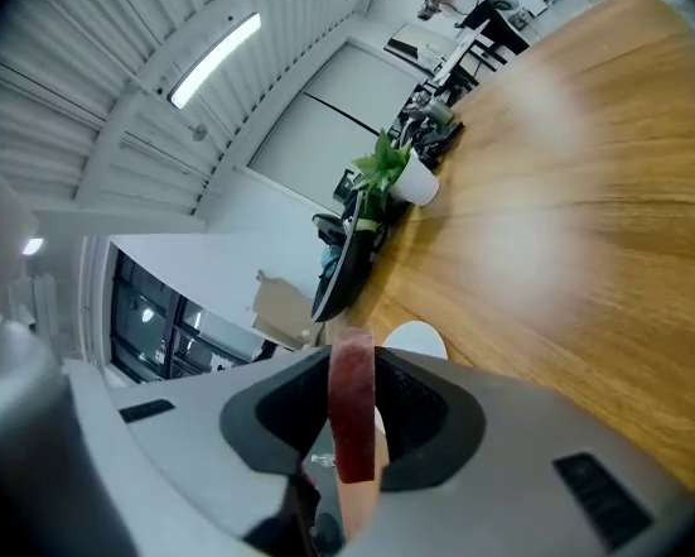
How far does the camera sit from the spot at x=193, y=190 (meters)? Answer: 2.25
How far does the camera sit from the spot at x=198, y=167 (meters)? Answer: 2.07
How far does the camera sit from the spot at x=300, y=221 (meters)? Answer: 2.89
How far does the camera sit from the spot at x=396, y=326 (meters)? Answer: 0.33
